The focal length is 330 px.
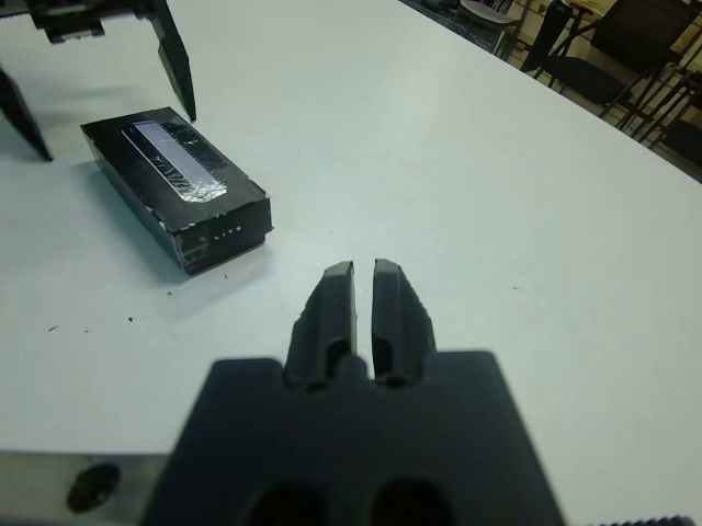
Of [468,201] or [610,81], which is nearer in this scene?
[468,201]

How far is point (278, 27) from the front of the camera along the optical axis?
410 mm

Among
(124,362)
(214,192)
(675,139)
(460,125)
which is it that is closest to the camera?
(124,362)

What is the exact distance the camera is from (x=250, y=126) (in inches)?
10.79

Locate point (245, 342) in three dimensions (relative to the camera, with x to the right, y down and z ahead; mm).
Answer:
(-59, 31, 165)

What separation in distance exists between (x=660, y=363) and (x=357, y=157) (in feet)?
0.890

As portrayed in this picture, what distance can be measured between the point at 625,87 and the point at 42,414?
8.464ft

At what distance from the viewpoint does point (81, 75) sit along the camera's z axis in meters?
0.269

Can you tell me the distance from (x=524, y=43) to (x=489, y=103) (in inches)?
96.50

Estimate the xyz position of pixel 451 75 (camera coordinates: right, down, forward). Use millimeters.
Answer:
(120, -277, 435)

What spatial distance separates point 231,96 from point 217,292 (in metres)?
0.212

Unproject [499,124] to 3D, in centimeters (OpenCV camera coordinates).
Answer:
(16.1, -18.3, 38.0)

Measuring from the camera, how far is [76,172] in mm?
206

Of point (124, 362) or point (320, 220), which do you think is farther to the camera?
point (320, 220)

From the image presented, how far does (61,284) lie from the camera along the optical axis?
6.37 inches

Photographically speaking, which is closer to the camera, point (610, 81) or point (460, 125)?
point (460, 125)

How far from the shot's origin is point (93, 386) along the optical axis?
0.139 metres

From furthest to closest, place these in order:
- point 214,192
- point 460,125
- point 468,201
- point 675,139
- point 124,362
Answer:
point 675,139 > point 460,125 > point 468,201 > point 214,192 > point 124,362

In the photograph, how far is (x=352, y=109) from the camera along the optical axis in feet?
1.075

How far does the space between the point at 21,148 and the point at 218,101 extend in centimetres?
14.6

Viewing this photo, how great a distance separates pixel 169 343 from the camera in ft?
0.515

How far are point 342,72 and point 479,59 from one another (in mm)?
260

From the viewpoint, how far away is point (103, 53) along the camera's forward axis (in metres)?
0.296
